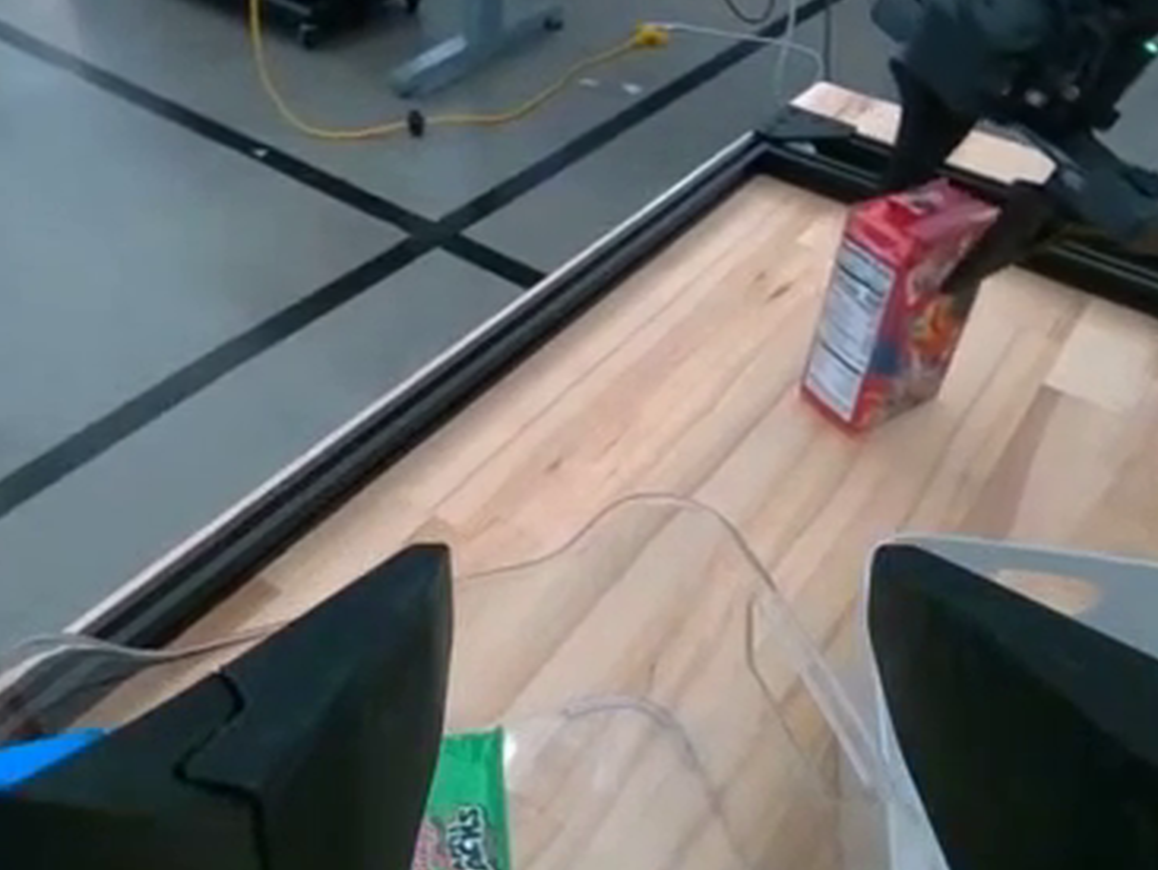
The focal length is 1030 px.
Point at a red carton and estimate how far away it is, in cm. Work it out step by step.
Position in the image: (893, 321)
Opposite edges: (863, 427), (932, 180)
Span in the image = sqrt((932 - 863)^2 + (427 - 180)^2) = 256 px
Real span ≈ 12.9 cm
Depth = focal length * real span / span in the image = 1030 * 12.9 / 256 = 51.9 cm
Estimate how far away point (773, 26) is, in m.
3.288
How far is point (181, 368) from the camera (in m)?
1.873
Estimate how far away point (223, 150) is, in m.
2.483
